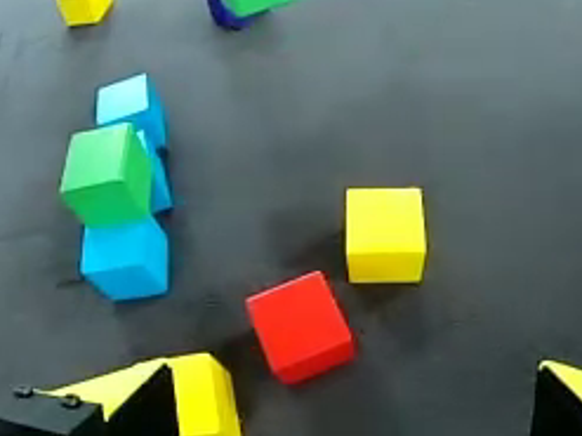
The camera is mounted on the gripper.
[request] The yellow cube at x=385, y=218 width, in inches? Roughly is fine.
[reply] 1 in.
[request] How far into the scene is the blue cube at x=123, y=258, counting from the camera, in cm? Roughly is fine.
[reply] 19 cm.
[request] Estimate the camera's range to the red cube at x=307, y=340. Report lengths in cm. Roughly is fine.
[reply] 17 cm.
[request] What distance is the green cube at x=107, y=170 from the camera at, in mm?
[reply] 176 mm.
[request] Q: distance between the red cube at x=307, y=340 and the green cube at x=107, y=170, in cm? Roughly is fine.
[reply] 10 cm.
